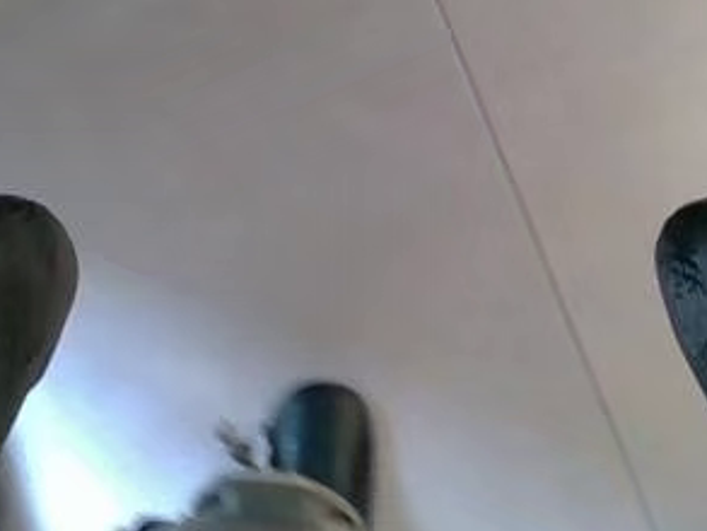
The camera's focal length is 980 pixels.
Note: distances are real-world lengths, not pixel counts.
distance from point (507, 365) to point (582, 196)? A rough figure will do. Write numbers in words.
twelve centimetres

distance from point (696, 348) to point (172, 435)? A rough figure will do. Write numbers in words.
fifty-nine centimetres

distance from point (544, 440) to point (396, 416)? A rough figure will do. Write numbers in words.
nine centimetres

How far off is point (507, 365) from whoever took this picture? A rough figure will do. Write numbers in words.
sixty-five centimetres

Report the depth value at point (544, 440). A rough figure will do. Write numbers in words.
sixty-five centimetres

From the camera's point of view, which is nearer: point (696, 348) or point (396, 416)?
point (696, 348)

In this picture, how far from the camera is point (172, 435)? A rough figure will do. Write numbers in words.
sixty-six centimetres

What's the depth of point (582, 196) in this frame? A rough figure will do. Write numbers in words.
sixty-five centimetres

